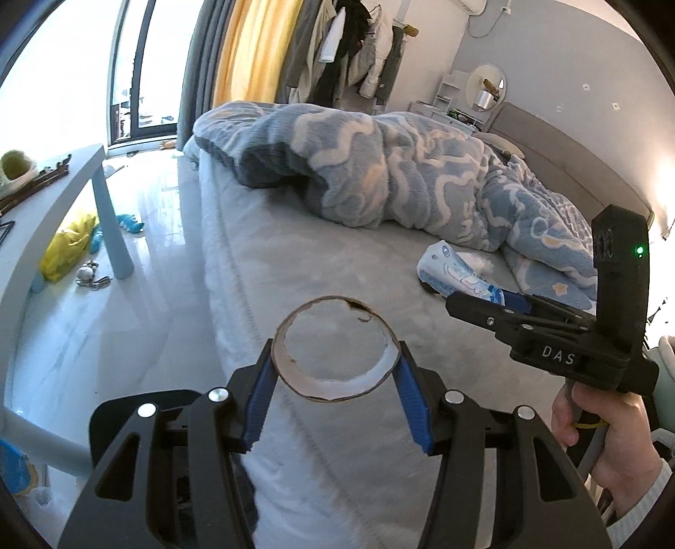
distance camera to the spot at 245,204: 0.35 m
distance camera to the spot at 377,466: 0.15 m
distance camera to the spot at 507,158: 1.27 m
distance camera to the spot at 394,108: 2.01 m
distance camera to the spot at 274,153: 0.28 m
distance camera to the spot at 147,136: 1.47 m
